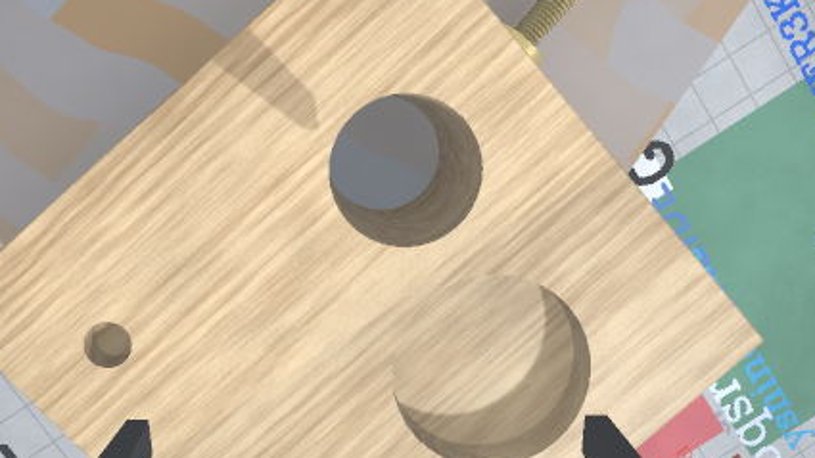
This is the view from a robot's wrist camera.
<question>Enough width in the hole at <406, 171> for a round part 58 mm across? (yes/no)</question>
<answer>No</answer>
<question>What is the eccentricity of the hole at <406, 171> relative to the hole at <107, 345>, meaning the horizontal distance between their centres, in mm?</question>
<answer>89</answer>
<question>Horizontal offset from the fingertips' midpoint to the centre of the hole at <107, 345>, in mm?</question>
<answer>62</answer>
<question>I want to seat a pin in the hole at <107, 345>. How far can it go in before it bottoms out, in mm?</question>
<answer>9</answer>
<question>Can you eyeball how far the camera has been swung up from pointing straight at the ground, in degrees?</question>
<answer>13</answer>
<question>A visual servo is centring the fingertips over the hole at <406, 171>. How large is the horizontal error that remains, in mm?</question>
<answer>42</answer>
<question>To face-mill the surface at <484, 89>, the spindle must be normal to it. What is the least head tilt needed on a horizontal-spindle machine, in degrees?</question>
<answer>90</answer>
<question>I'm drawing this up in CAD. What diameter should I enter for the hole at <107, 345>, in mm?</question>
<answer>12</answer>
